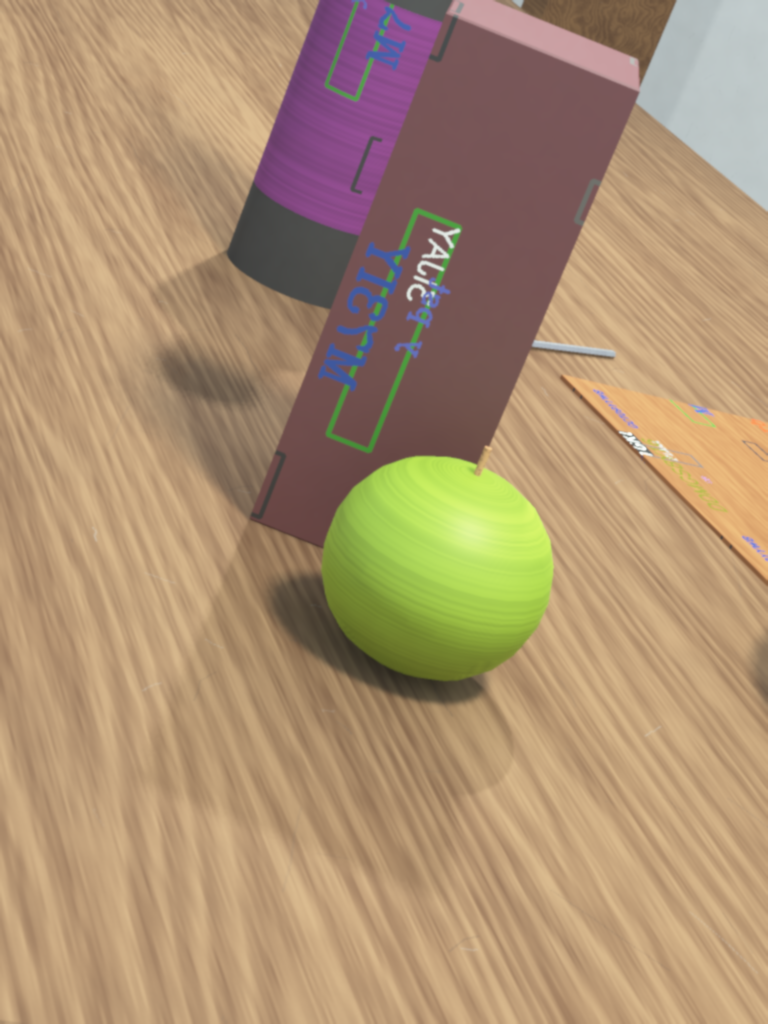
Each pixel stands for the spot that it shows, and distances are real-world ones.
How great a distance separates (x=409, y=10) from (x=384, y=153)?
0.07 meters

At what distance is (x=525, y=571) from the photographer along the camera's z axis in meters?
0.76

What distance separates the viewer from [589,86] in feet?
2.60

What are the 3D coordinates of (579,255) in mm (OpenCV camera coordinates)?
(122, -160, 1447)

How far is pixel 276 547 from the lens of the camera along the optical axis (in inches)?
33.18

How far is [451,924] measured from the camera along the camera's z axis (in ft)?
2.12

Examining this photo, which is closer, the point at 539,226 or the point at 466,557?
the point at 466,557

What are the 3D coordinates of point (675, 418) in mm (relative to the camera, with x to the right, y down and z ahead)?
(149, -48, 1185)

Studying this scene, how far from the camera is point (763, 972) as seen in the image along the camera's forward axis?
68.8 cm

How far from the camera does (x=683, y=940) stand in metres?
0.69

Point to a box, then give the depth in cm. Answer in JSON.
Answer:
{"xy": [453, 257], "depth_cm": 81.6}

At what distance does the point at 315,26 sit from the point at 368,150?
0.213ft

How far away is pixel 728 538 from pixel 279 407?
0.704 ft

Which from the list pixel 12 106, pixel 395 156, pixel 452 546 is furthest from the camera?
pixel 12 106

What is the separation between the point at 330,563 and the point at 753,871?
0.17 metres

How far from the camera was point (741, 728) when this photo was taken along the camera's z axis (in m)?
0.85

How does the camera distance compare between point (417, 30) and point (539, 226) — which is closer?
point (539, 226)

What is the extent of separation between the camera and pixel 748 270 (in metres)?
1.60
